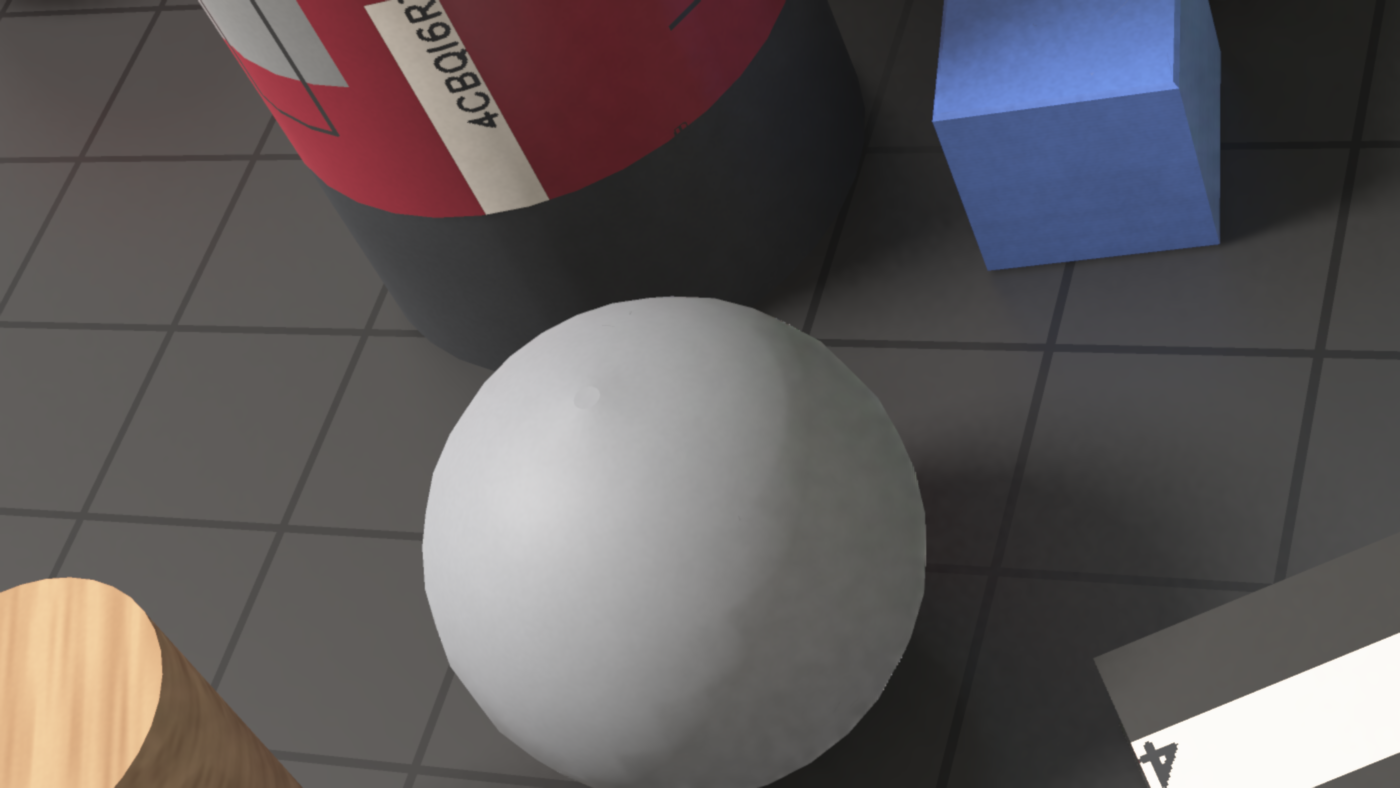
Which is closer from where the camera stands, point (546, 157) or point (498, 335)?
point (546, 157)

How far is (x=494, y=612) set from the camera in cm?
31.3

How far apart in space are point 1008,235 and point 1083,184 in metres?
0.016

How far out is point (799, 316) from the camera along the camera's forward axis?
40.0cm

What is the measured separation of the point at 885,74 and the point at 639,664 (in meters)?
0.154

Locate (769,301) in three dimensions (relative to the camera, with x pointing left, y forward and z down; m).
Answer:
(-0.011, 0.404, -0.015)

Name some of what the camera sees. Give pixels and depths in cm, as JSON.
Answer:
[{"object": "ball", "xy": [674, 547], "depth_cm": 30.3}]

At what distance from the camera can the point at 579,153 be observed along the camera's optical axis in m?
0.370

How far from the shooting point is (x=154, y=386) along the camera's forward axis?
1.440 feet

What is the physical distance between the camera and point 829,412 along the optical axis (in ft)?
1.039

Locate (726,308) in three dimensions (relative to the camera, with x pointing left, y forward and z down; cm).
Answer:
(-0.3, 32.8, -1.1)

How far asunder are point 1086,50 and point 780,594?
0.105 meters

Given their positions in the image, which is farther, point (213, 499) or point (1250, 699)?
point (213, 499)

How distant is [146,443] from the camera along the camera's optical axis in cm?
43.1

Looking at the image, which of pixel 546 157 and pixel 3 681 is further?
pixel 546 157

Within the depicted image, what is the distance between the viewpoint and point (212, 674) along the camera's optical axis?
0.395 m

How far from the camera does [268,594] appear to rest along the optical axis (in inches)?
15.79

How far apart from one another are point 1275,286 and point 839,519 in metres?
0.097
